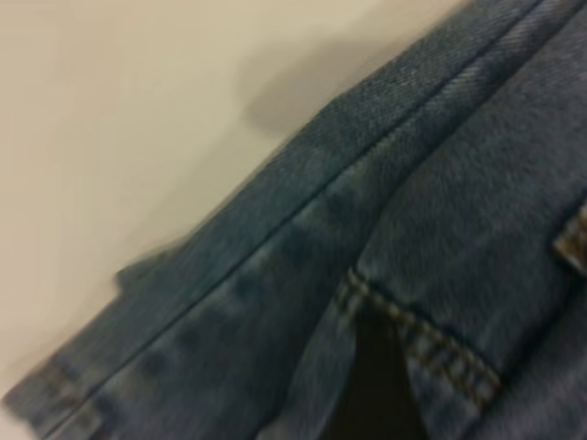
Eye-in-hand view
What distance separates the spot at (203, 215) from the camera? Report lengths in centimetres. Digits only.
17.7
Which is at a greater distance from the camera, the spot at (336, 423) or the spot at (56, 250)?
spot at (56, 250)
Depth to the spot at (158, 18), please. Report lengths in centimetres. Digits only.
17.3
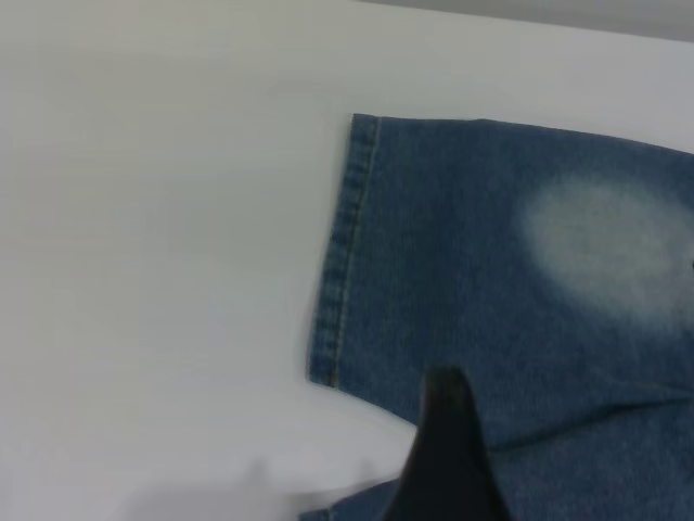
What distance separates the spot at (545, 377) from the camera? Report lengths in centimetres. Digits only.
39.7
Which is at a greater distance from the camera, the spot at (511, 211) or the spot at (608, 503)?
spot at (511, 211)
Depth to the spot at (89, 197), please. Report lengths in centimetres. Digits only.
40.8
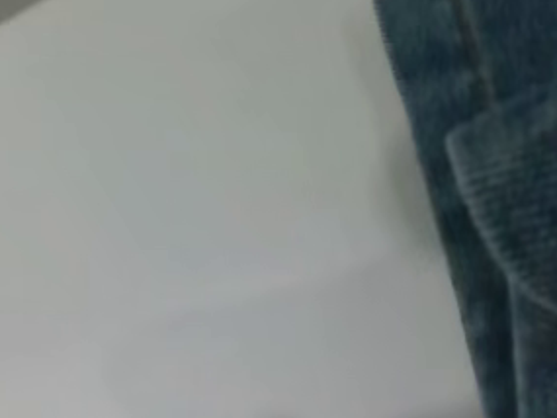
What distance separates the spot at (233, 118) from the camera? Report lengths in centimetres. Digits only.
25.5
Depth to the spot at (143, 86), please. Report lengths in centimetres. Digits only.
26.1
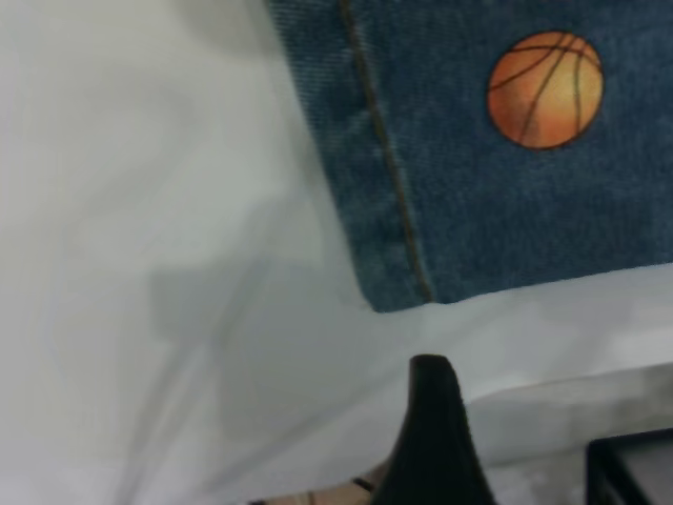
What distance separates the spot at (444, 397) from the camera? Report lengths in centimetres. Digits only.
10.7
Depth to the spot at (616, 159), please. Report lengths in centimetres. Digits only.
17.7
